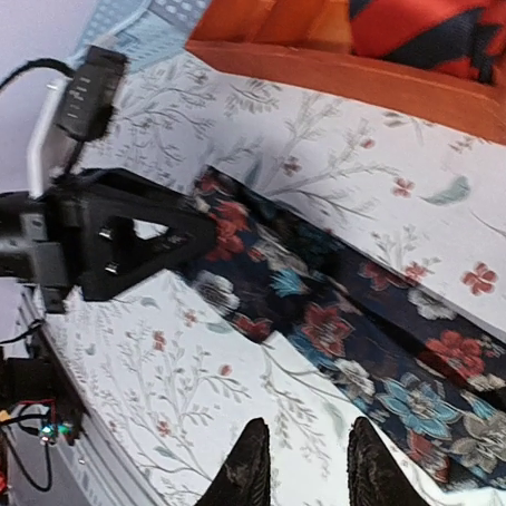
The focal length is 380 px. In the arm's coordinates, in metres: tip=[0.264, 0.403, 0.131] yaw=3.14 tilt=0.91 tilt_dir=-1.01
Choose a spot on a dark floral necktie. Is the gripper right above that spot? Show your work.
Dark floral necktie: at (450, 393)
Spot straight below the gripper: (419, 388)
Error right in the picture: about 0.015 m
Error up in the picture: about -0.004 m
Picture right, in the arm's axes = (cos(yaw), sin(yaw)) = (cos(3.14), sin(3.14)) = (-1.000, 0.002)
Picture up, in the arm's axes = (-sin(yaw), cos(yaw)) = (-0.002, -1.000)
Move = error right * picture right + error up * picture up = 0.015 * (-1.000, 0.002) + (-0.004) * (-0.002, -1.000) = (-0.015, 0.004) m
New position = tip + move = (0.264, 0.403) + (-0.015, 0.004) = (0.249, 0.407) m
Distance to move = sqrt((-0.015)^2 + 0.004^2) = 0.016 m
Lined up (within 0.02 m)? 0.016 < 0.02, so yes
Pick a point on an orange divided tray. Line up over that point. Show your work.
Orange divided tray: at (274, 26)
Spot straight below the gripper: (419, 388)
Error right in the picture: about -0.063 m
Error up in the picture: about 0.241 m
Picture right, in the arm's axes = (cos(yaw), sin(yaw)) = (cos(3.14), sin(3.14)) = (-1.000, 0.002)
Picture up, in the arm's axes = (-sin(yaw), cos(yaw)) = (-0.002, -1.000)
Move = error right * picture right + error up * picture up = -0.063 * (-1.000, 0.002) + 0.241 * (-0.002, -1.000) = (0.063, -0.241) m
New position = tip + move = (0.264, 0.403) + (0.063, -0.241) = (0.327, 0.162) m
Distance to move = sqrt(0.063^2 + (-0.241)^2) = 0.249 m
Already lined up (within 0.02 m)? 0.249 >= 0.02, so no
